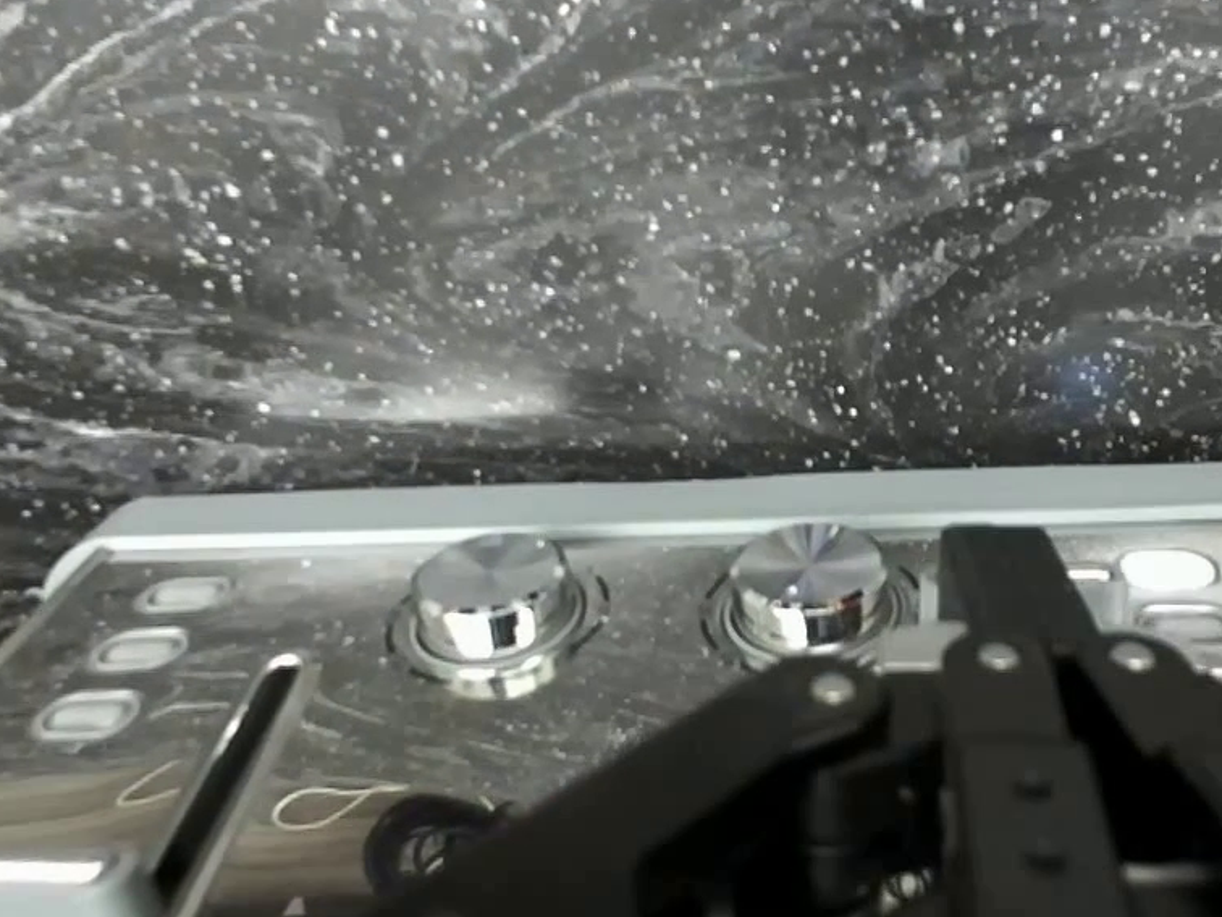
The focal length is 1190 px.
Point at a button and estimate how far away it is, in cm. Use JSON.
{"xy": [1150, 568], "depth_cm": 21.2}
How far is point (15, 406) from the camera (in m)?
0.26
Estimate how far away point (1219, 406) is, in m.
0.24
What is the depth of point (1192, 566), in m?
0.21
